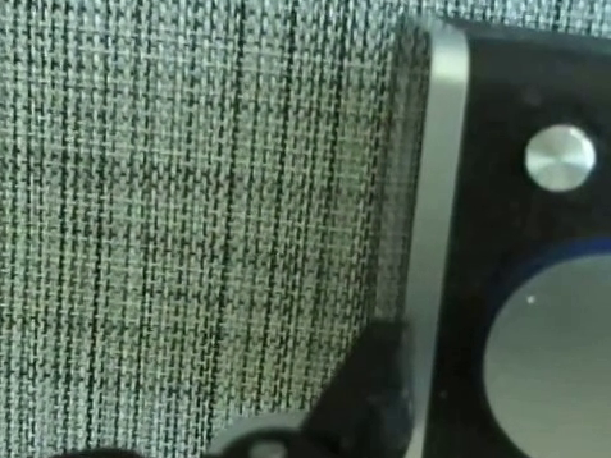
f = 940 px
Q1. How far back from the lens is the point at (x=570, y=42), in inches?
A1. 5.8

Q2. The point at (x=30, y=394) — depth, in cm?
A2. 24.0

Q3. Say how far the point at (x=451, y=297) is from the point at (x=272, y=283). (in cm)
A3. 8.1

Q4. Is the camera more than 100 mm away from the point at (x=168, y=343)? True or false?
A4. True

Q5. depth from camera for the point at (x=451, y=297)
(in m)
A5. 0.144

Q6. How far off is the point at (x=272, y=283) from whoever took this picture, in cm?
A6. 21.9

